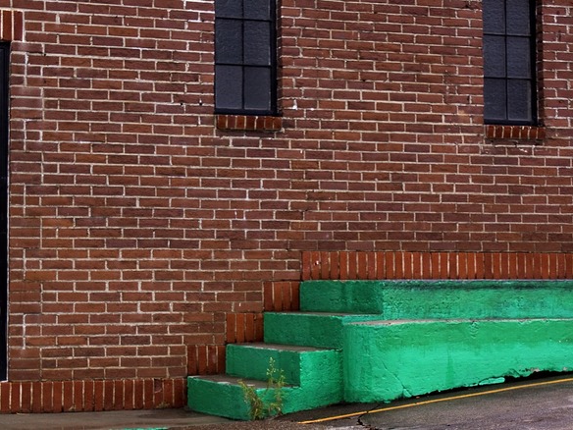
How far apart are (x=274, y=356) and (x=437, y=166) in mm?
2451

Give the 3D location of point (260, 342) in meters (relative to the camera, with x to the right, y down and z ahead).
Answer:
(-0.20, 1.00, 9.25)

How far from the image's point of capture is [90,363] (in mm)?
8803

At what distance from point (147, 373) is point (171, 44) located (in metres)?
2.54

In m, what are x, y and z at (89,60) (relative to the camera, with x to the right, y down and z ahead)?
(-1.49, -1.17, 8.94)

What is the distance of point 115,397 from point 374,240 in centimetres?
246

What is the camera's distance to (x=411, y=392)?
8.07 metres

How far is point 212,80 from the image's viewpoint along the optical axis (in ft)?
30.6

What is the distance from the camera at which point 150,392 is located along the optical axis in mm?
8941

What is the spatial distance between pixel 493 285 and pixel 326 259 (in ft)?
4.68

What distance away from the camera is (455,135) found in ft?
32.7

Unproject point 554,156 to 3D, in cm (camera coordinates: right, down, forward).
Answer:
(232, -50, 1023)

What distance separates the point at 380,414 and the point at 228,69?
331 centimetres

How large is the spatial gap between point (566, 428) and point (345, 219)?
129 inches

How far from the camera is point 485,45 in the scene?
403 inches

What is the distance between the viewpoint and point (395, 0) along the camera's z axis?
9793 millimetres

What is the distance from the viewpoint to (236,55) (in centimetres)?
954

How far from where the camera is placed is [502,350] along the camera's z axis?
842 centimetres
